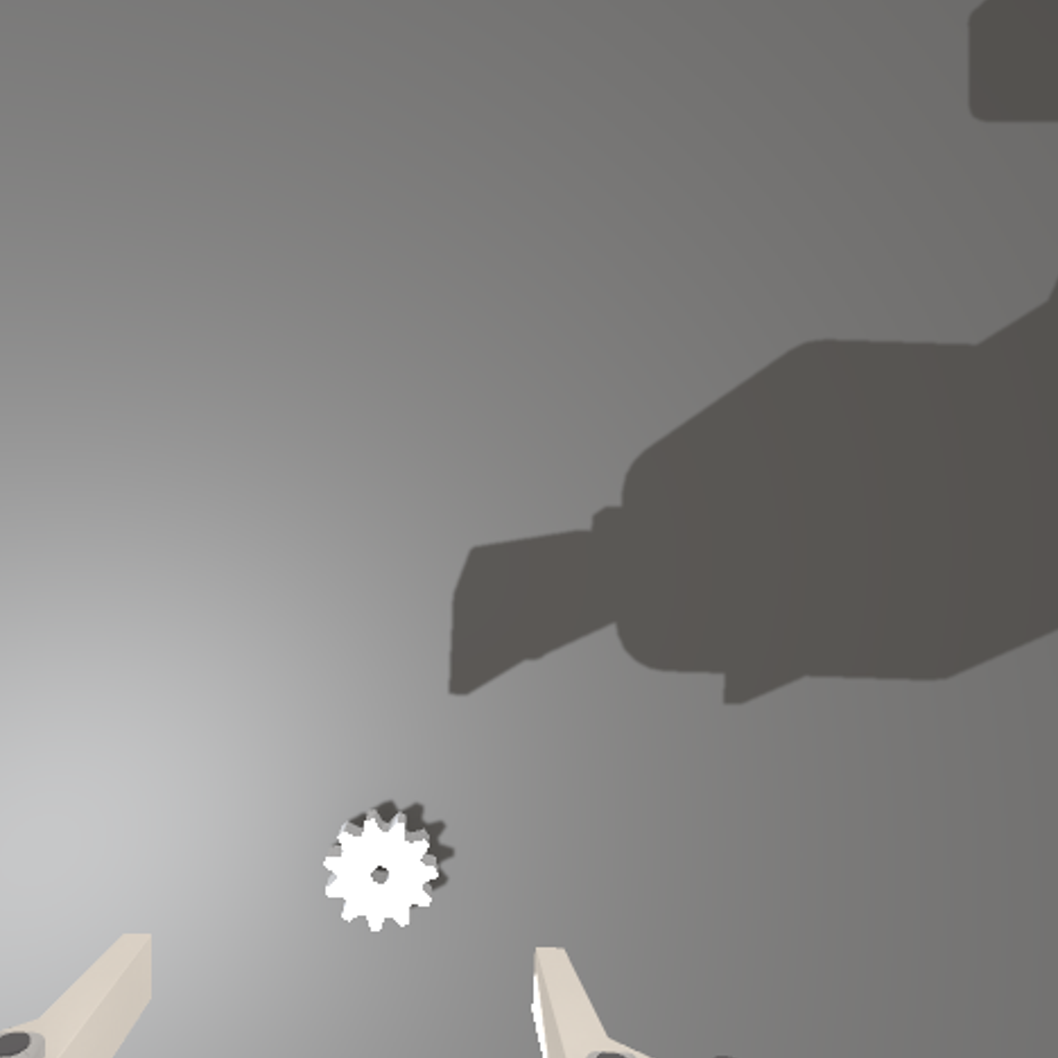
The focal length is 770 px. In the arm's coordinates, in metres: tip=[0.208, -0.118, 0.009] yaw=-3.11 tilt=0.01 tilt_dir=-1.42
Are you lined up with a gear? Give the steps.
Gear: at (371, 882)
Spot straight below the gripper: (381, 797)
Gap right in the image ≈ -0.002 m
Gap up in the image ≈ -0.023 m
Image right, in the arm's axes = (cos(yaw), sin(yaw)) = (cos(-3.11), sin(-3.11)) = (-1.000, -0.032)
Image up, in the arm's axes = (-sin(yaw), cos(yaw)) = (0.032, -1.000)
Move = gap right * image right + gap up * image up = -0.002 * (-1.000, -0.032) + (-0.023) * (0.032, -1.000) = (0.001, 0.023) m
Target = tip + move = (0.208, -0.118) + (0.001, 0.023) = (0.209, -0.095) m
Distance to move = sqrt(0.001^2 + 0.023^2) = 0.023 m
Lined up (within 0.02 m)? 0.023 >= 0.02, so no
